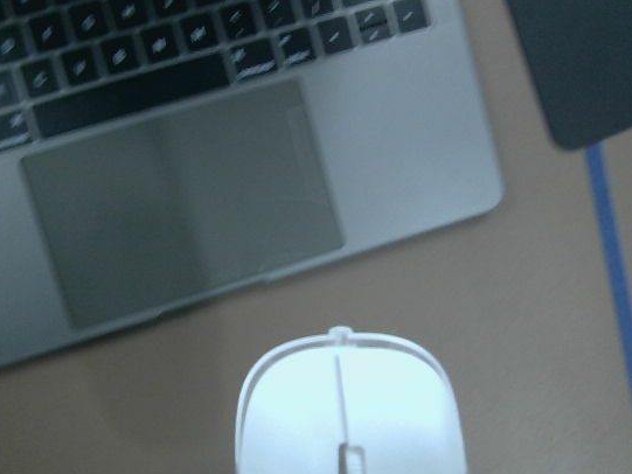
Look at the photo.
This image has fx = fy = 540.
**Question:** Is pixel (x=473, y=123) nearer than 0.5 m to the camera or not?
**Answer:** Yes

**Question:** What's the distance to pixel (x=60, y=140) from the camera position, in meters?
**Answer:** ~0.26 m

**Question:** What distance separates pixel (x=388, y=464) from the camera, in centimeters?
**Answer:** ~14 cm

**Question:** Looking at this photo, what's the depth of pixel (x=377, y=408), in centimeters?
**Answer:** ~14 cm

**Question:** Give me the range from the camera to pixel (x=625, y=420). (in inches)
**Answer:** ~12 in

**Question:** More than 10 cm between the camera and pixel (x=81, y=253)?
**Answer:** Yes

